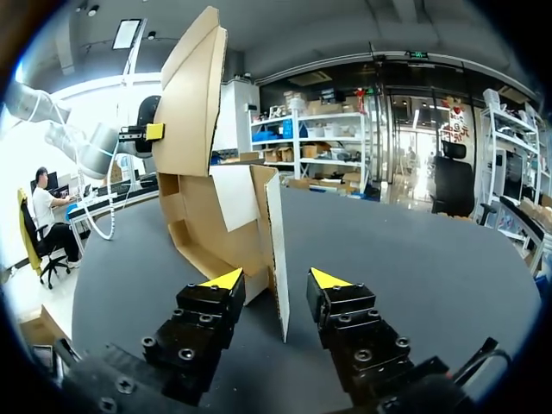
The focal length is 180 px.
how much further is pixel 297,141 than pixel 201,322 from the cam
2.86 m.
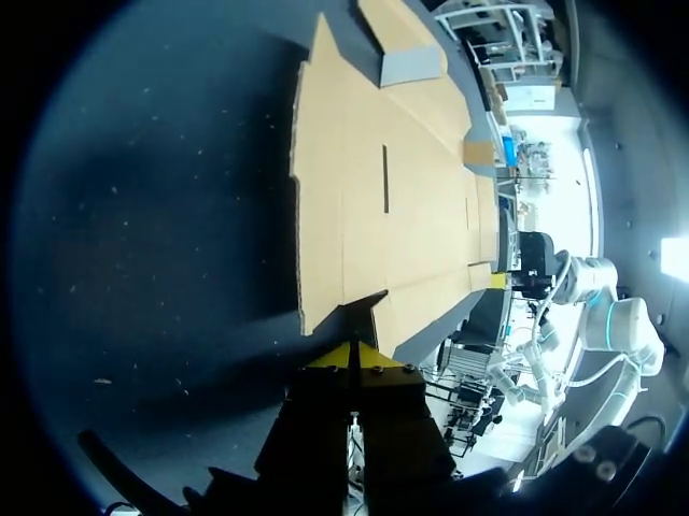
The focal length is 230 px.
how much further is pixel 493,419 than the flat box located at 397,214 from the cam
3.03 m.
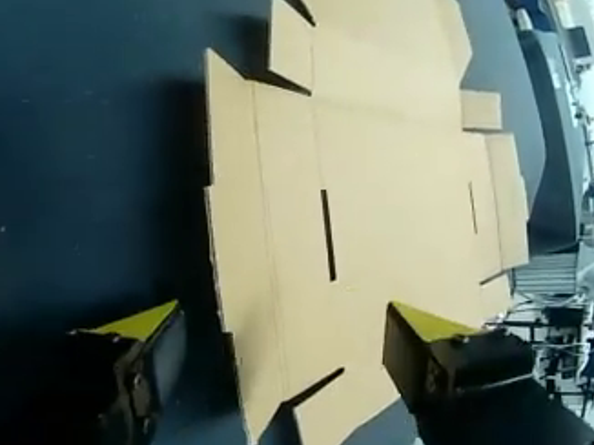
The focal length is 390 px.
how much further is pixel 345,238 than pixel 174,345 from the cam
0.09 m.
